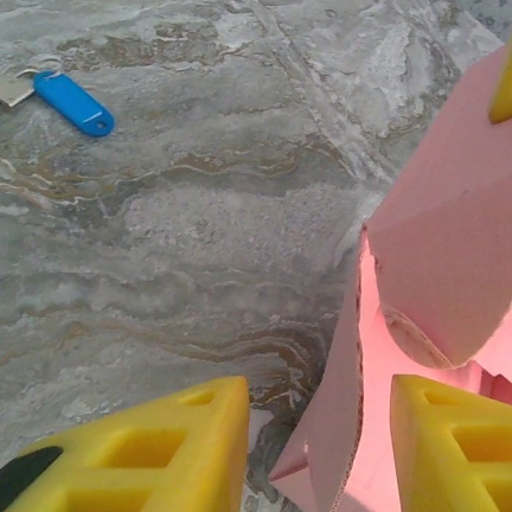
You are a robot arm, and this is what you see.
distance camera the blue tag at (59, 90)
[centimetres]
approx. 25.8 cm
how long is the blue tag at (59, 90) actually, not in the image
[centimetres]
approx. 4.9 cm
